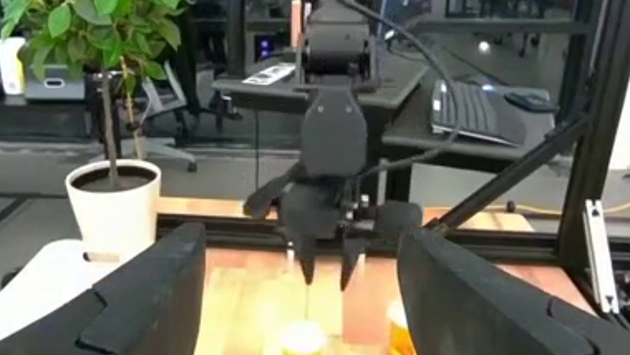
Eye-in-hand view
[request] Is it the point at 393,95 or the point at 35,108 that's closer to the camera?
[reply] the point at 393,95
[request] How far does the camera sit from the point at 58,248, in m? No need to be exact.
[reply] 0.7 m
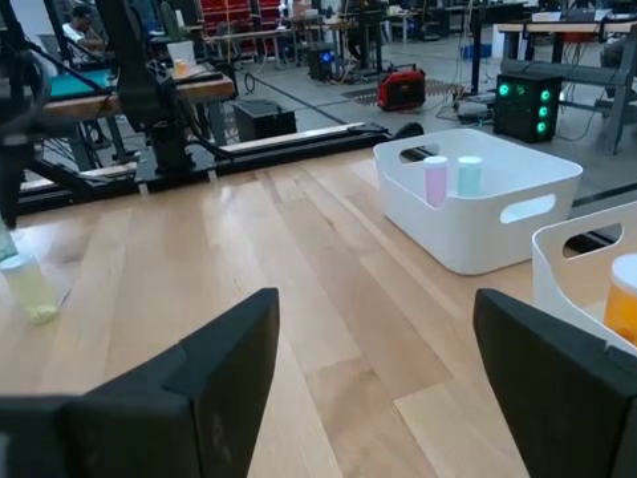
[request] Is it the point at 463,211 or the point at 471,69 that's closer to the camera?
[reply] the point at 463,211
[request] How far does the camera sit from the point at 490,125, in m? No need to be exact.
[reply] 3.1 m
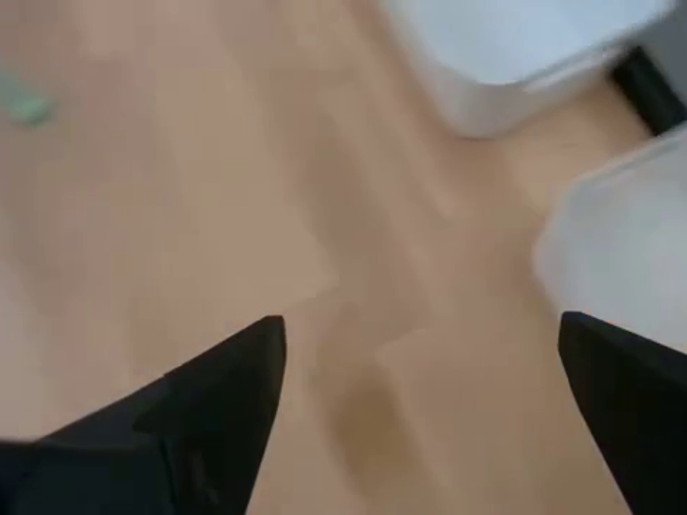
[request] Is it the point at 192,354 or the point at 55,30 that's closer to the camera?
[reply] the point at 192,354
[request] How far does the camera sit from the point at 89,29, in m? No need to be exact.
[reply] 0.4 m
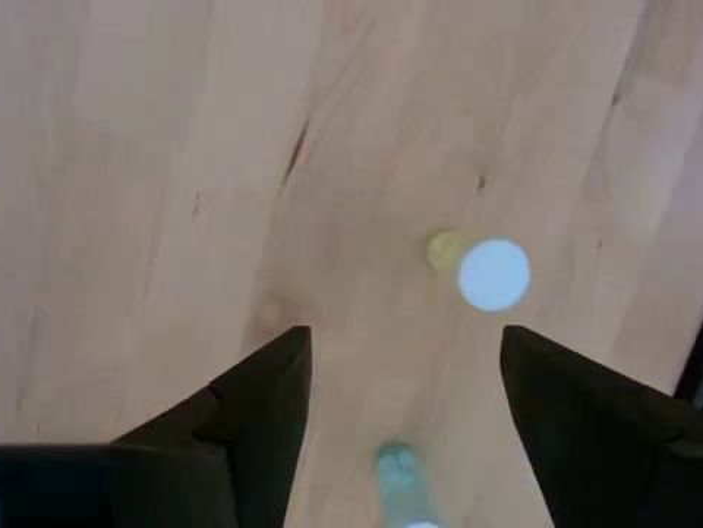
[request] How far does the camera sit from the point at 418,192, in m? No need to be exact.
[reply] 0.2 m
